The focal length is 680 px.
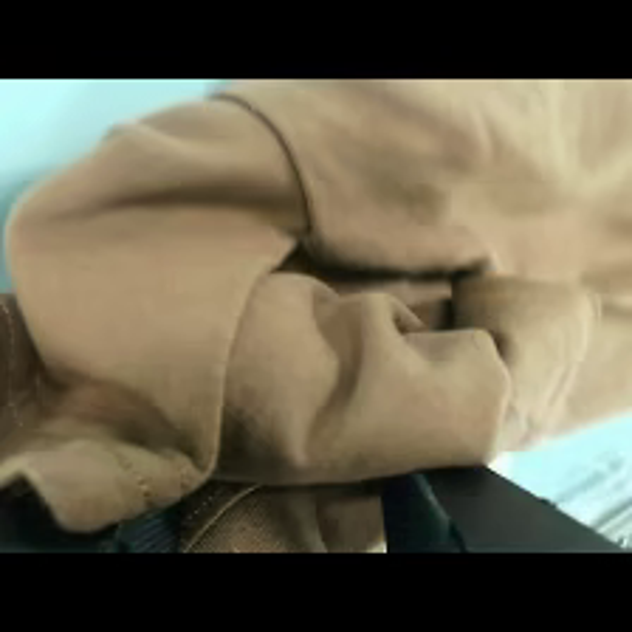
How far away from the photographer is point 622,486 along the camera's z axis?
52.3cm

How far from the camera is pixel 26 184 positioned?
0.475 feet

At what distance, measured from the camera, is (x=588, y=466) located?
1.499 feet

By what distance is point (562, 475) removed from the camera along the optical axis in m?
0.43

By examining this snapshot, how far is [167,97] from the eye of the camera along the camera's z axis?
0.16m

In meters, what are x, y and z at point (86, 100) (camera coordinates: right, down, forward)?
(-0.045, -0.049, 0.146)

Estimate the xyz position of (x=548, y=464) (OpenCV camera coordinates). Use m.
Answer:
(0.154, 0.083, 0.411)

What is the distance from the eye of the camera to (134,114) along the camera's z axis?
0.504ft

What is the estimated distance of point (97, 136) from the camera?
0.494 ft

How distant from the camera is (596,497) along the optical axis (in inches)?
19.45

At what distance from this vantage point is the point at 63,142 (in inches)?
5.76
